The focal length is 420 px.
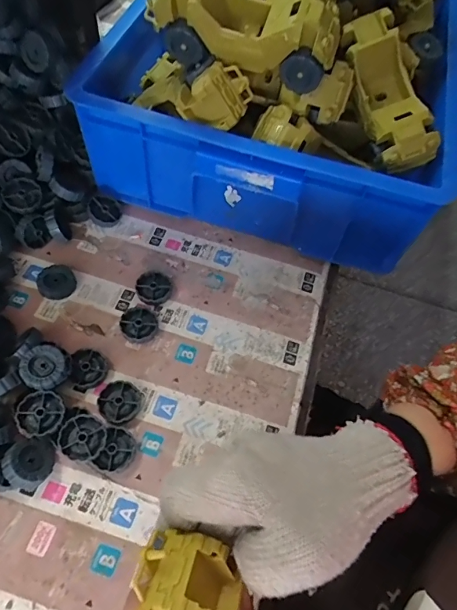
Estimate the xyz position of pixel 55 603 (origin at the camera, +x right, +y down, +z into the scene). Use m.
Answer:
(-0.132, 0.229, 0.327)

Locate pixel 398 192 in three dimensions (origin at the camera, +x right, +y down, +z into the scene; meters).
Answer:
(0.156, -0.103, 0.385)

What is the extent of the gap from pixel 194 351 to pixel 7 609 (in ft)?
0.833

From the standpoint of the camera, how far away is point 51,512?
356mm

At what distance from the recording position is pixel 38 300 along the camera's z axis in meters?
0.454

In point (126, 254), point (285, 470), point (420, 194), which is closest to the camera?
point (285, 470)

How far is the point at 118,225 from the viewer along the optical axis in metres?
0.510

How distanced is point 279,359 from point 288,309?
62mm

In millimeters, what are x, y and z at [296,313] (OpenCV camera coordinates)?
(76, 9, 475)

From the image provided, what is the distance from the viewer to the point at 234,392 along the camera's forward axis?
0.423 m

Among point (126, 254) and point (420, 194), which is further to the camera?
point (126, 254)

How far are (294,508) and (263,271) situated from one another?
31.1 centimetres

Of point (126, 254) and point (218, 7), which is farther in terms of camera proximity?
point (126, 254)

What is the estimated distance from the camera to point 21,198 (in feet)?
1.507

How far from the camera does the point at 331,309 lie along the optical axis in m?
1.238

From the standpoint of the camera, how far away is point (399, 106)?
404mm

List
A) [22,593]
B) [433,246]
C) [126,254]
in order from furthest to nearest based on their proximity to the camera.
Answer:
[433,246] → [126,254] → [22,593]

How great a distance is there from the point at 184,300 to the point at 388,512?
0.969 feet

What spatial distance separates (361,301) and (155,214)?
0.888m

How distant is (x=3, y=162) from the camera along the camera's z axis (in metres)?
0.459

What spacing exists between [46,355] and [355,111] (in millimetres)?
395

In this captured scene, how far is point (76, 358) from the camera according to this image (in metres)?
0.416

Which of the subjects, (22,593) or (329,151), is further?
(329,151)
